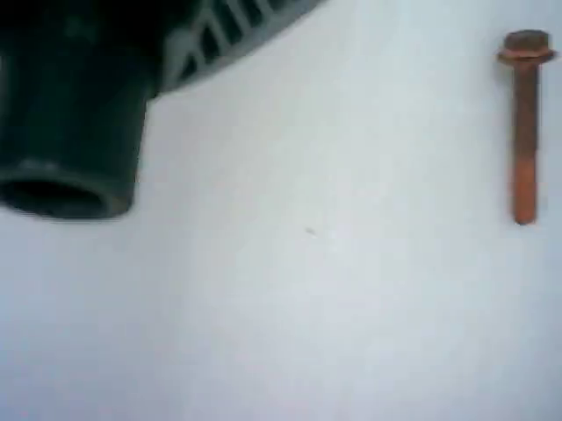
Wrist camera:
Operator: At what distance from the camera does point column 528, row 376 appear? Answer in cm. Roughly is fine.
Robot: 21 centimeters
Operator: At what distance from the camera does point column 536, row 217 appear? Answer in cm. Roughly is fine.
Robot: 23 centimeters
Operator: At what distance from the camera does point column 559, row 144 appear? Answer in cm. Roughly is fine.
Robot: 23 centimeters
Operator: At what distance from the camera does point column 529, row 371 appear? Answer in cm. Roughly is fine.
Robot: 21 centimeters
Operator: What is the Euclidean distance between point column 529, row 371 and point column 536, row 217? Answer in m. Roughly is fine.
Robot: 0.08 meters
